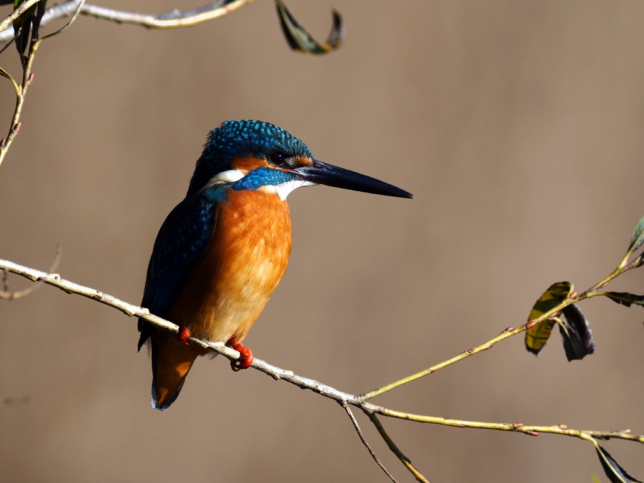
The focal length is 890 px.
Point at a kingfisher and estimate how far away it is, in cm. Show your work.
Location: (229, 244)
Edges: (151, 399), (290, 136)
Apparent size = sqrt((290 - 151)**2 + (399 - 136)**2) = 297 px
Real size ~ 11.2 cm
Distance from the camera = focal length * real size / apparent size = 890 * 11.2 / 297 = 33.6 cm
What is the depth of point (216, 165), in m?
0.343
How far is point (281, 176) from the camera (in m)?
0.339
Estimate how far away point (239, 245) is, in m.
0.319
